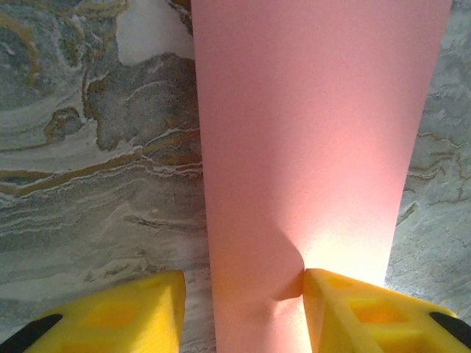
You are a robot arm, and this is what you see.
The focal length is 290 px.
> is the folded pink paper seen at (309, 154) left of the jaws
Nope.
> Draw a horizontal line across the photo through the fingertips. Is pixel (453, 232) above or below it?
Pixel (453, 232) appears above the fingertips in the photo.
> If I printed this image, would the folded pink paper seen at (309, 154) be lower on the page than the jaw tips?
Nope.
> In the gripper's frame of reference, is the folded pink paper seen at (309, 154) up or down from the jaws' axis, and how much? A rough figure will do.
Move the gripper 0.04 metres up.
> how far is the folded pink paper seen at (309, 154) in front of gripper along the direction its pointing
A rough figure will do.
Roughly 0.01 metres ahead of the tips.
